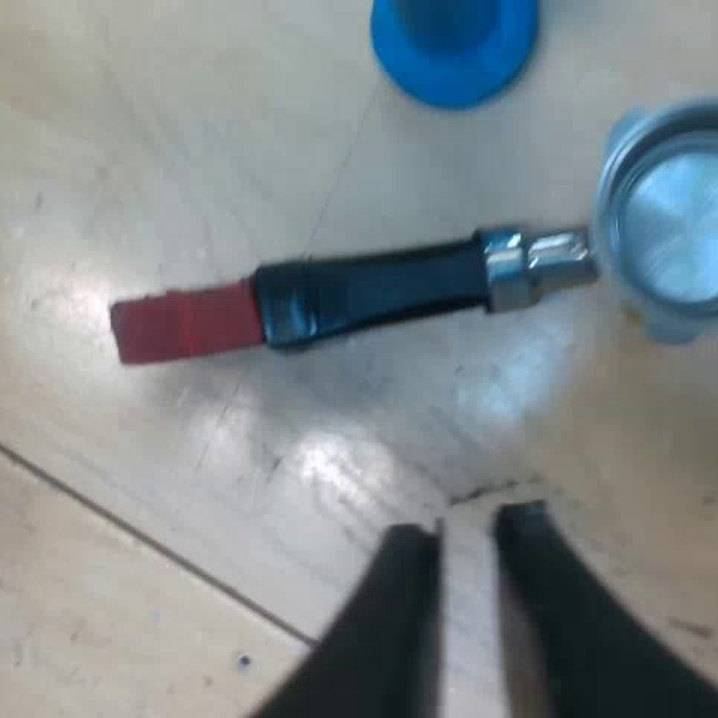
Q: narrower than 1 centimetre, the dark handle at <311, 299>? Return JSON.
A: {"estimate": false}
Q: What depth would a depth sensor at the camera report for the dark handle at <311, 299> in cm? Return JSON.
A: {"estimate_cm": 27.2}
Q: Actual length of the dark handle at <311, 299>, please. Measure in cm. Return JSON.
A: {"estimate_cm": 6.8}
